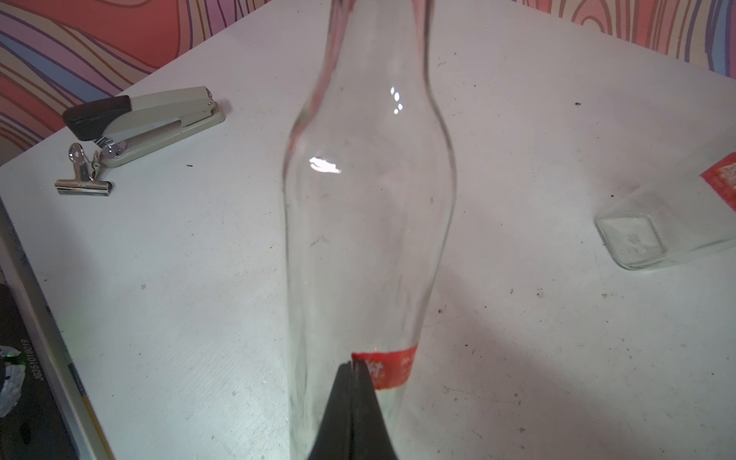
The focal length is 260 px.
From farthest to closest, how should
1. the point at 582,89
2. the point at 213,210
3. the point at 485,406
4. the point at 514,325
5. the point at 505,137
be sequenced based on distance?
the point at 582,89, the point at 505,137, the point at 213,210, the point at 514,325, the point at 485,406

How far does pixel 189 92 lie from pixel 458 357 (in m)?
0.390

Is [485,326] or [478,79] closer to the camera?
[485,326]

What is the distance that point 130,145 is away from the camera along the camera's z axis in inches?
12.32

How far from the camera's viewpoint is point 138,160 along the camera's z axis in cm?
31.9

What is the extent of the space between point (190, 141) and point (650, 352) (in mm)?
498

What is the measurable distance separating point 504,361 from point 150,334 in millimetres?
304

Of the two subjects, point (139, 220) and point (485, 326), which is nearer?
point (485, 326)

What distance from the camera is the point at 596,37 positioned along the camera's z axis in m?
0.371

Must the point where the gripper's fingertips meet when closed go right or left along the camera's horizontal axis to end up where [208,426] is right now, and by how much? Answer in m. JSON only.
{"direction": "left", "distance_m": 0.114}

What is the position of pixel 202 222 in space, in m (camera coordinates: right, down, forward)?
(-0.163, -0.007, 0.276)

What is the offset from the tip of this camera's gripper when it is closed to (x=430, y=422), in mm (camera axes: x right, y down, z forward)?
(55, 83, 96)

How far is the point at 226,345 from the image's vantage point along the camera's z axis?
0.223 m

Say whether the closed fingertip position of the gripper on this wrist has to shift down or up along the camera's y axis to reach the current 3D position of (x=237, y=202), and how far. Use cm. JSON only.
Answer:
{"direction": "up", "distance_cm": 7.9}

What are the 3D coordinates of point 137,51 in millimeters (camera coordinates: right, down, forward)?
(-338, -259, 401)

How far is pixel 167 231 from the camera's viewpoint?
274mm

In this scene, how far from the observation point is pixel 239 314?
23.3 centimetres

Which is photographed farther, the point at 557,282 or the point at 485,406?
the point at 557,282

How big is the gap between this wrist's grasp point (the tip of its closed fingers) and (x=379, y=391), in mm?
126

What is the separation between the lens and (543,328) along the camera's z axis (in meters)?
0.214

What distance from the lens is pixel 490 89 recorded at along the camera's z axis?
339mm

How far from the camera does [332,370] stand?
203 mm

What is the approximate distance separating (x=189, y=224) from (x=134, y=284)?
0.233 feet

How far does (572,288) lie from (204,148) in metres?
0.416

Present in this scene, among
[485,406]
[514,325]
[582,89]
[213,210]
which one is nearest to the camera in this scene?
[485,406]

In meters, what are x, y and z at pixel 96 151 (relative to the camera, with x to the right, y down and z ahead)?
(-0.310, -0.088, 0.309)

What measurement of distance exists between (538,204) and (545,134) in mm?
95
